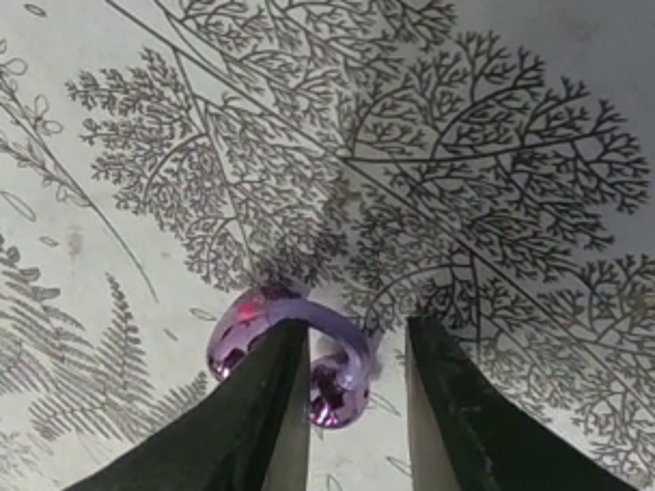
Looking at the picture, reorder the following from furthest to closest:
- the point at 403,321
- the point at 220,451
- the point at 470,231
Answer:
the point at 403,321 > the point at 470,231 > the point at 220,451

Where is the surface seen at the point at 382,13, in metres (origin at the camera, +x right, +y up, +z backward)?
(0.007, 0.028, -0.113)

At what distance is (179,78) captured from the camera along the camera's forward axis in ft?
0.455

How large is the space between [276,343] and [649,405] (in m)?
0.056

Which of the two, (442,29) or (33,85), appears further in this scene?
(33,85)

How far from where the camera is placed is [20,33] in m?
0.151

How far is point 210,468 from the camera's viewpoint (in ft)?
0.280

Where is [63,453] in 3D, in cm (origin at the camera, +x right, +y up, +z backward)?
(-7.5, -5.9, -26.9)

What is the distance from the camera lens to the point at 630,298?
12.4cm

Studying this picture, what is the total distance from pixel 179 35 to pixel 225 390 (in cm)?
5.3

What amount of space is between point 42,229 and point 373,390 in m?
0.075

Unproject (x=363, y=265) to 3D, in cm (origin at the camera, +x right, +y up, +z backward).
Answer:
(0.6, -0.3, -14.7)

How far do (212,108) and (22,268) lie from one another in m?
0.085

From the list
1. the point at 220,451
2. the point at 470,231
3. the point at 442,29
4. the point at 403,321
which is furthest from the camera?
the point at 403,321

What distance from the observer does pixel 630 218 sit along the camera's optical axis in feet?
0.377

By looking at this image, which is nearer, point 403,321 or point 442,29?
point 442,29

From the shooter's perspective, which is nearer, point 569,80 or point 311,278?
point 569,80

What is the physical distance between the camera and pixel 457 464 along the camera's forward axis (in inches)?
3.45

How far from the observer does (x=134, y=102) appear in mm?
148

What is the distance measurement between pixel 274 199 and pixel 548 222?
45mm

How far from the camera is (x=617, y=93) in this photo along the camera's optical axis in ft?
0.342

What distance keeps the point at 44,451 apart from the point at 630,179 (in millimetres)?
212

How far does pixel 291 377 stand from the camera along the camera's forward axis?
0.118 meters
